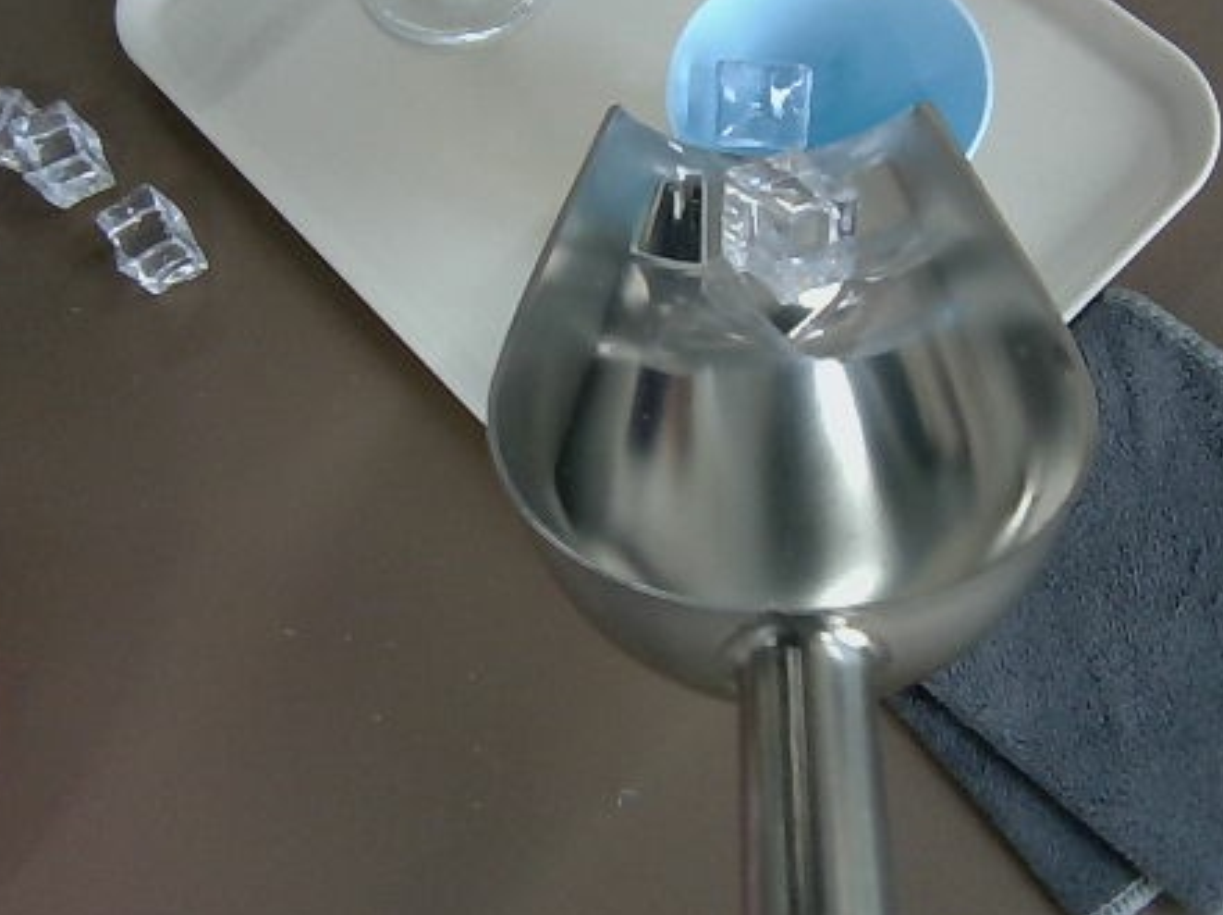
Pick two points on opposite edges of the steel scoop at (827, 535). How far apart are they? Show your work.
True span ≈ 7.0 cm
Opposite edges: (613, 639), (1093, 407)
Span in the image = √((1093 − 613)² + (639 − 407)²) = 533 px
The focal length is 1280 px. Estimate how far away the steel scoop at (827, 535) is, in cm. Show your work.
Distance from the camera = focal length × true span ÷ span in the image = 1280 × 7.0 ÷ 533 = 16.8 cm
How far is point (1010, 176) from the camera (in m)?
0.38
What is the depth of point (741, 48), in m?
0.32
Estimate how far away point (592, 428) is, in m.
0.17
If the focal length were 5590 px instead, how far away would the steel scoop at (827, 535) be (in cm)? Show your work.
Distance from the camera = focal length × true span ÷ span in the image = 5590 × 7.0 ÷ 533 = 73.4 cm
